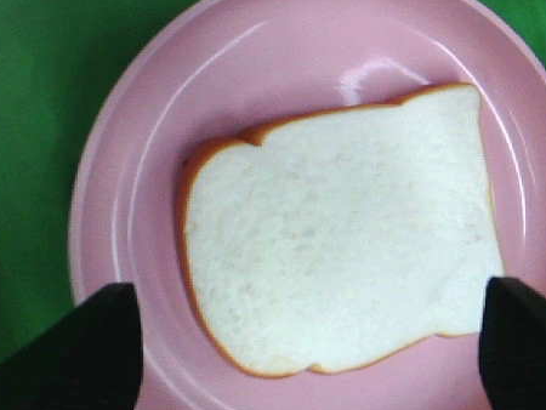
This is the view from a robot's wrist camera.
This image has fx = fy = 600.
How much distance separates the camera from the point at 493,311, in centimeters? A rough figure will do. The camera is 11 cm from the point at 493,311.
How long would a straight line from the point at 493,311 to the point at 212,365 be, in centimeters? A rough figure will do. approx 14 cm
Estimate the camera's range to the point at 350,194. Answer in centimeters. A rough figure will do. About 23 cm from the camera.
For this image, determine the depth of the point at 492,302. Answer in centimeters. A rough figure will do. Approximately 11 cm.
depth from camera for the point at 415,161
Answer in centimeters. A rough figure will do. Close to 23 cm.
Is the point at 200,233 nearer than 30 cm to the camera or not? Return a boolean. true
